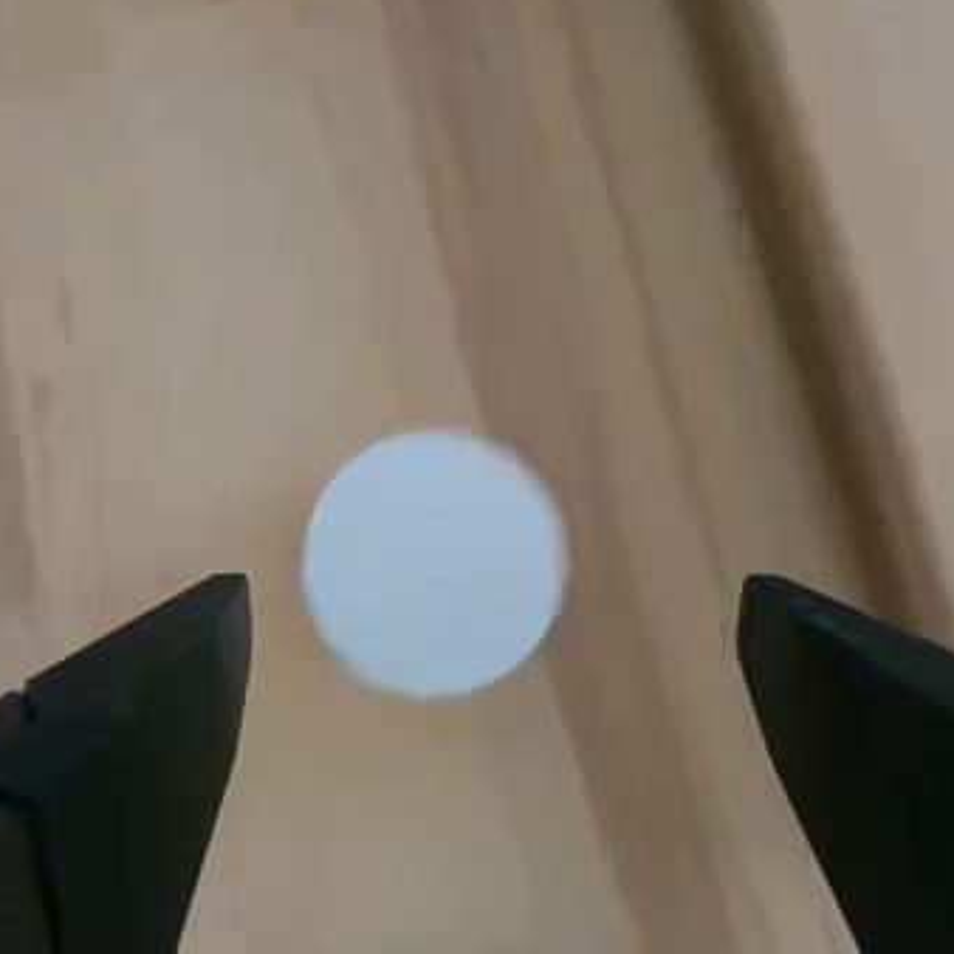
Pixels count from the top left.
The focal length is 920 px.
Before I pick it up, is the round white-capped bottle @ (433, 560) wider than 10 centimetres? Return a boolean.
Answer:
false
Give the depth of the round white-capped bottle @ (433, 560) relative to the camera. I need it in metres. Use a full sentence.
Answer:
The round white-capped bottle @ (433, 560) is at a depth of 0.153 metres.
